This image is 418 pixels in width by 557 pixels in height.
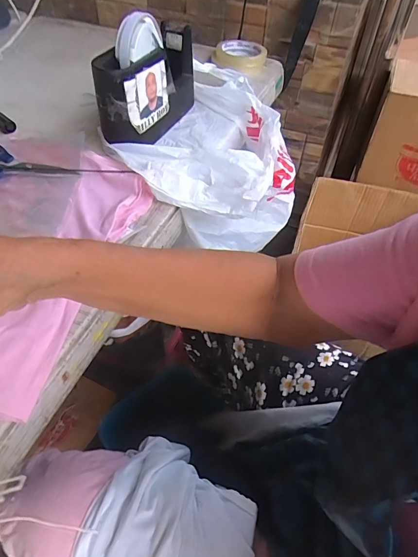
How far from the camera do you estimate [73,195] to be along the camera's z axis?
40.7 centimetres

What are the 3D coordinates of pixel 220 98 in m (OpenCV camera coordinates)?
(0.018, -0.277, 0.559)

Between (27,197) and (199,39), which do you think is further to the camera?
(199,39)

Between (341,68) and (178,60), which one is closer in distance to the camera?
(178,60)

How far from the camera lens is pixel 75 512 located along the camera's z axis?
12.39 inches

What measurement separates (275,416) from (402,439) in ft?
0.85

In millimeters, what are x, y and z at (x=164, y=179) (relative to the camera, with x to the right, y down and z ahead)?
(-50, -112, 408)

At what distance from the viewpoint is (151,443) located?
440 millimetres

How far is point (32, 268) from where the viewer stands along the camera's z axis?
0.19m

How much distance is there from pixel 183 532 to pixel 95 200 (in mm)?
339

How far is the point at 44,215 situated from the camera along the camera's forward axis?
1.261ft

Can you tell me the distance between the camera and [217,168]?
0.42 m

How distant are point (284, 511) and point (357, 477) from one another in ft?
0.53

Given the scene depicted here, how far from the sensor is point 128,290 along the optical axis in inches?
9.29

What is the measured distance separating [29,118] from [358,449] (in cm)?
58.3

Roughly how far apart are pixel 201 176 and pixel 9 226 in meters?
0.22

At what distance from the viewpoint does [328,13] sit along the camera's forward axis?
0.70 meters

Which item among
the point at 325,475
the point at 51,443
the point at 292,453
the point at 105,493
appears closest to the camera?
the point at 325,475

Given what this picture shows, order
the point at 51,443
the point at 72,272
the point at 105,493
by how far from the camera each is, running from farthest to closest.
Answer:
1. the point at 51,443
2. the point at 105,493
3. the point at 72,272

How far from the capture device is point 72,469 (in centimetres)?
34.2

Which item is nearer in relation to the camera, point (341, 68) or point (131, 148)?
point (131, 148)

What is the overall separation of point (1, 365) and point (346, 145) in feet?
3.44

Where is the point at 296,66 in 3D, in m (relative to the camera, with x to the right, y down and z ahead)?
(0.184, -0.447, 0.769)
